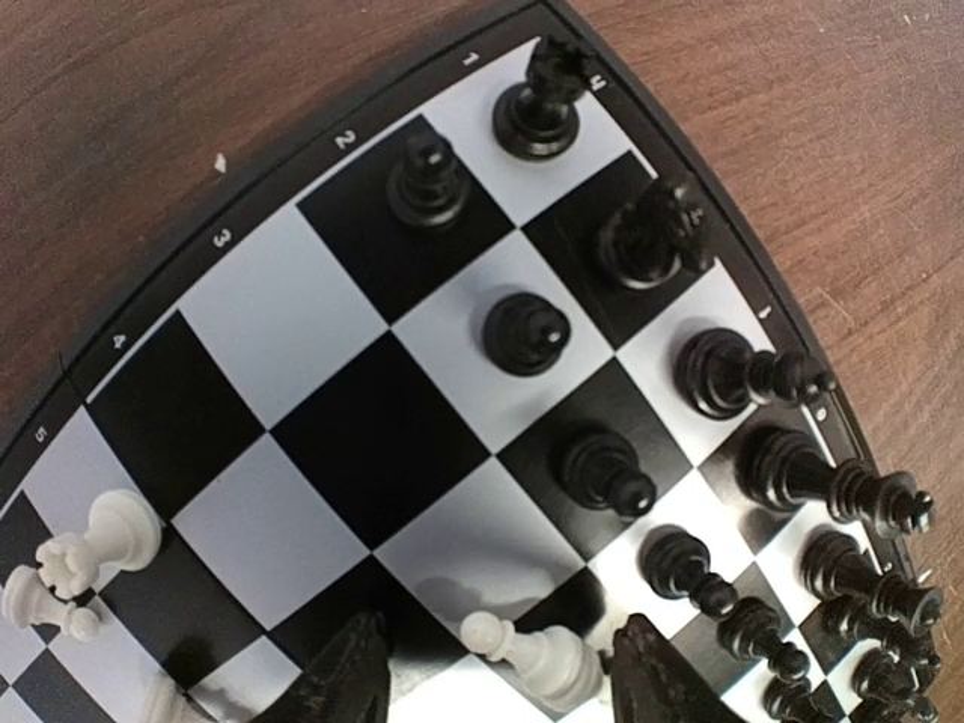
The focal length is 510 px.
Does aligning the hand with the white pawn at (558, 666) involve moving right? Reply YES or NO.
YES
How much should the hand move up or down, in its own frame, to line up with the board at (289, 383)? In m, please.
up: 0.05 metres
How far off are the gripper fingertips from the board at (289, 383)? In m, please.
0.07 metres
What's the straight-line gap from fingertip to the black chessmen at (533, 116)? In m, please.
0.10 metres
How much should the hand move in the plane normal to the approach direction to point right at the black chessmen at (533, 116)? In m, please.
right: 0.01 metres, then up: 0.09 metres
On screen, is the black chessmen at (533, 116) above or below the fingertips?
above
